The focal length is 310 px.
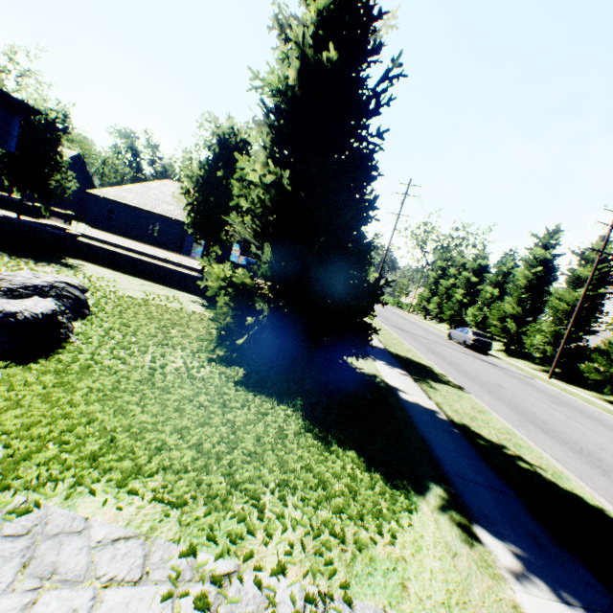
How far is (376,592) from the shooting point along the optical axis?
259 cm

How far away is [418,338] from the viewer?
2211 cm

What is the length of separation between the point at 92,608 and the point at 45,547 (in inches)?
23.6

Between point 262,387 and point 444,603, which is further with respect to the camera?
point 262,387

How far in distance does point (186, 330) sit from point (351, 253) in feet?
14.9

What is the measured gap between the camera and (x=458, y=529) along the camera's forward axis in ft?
11.5

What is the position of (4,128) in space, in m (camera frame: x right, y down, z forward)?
(-2.19, -1.29, 2.22)

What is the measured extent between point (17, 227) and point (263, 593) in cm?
1726

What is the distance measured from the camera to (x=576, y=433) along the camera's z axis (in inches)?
376

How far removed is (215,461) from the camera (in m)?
3.48

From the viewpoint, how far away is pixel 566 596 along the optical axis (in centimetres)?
303

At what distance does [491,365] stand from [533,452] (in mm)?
14985

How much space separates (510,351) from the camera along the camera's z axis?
29391mm

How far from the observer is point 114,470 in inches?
118

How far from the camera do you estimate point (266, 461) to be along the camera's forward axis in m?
3.74

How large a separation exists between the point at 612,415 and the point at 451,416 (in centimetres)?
1311

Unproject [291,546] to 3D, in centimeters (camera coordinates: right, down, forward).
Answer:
(-13, 215, 275)

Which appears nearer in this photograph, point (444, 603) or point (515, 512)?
point (444, 603)

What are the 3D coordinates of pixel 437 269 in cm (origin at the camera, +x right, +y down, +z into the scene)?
(2201, -621, 5159)

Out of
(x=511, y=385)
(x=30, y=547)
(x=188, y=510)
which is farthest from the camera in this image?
(x=511, y=385)

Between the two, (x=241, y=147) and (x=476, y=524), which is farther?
(x=241, y=147)

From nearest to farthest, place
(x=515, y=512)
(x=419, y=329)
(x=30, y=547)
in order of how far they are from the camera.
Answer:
(x=30, y=547) < (x=515, y=512) < (x=419, y=329)

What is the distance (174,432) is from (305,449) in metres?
1.71
